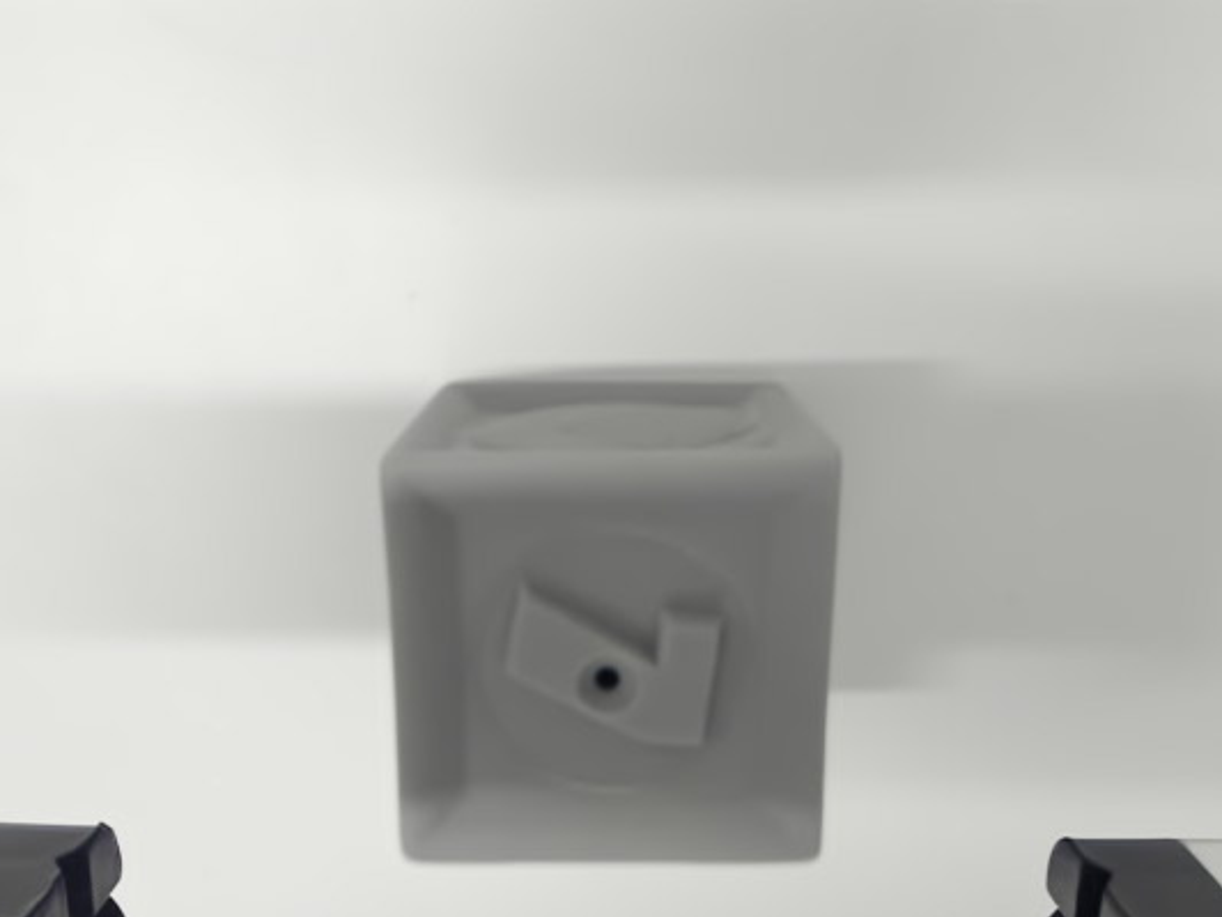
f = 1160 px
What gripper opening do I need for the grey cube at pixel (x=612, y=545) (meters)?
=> To fit around the grey cube at pixel (x=612, y=545), the fingers should spread 0.054 m.
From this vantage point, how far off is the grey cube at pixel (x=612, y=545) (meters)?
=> The camera is separated from the grey cube at pixel (x=612, y=545) by 0.141 m.
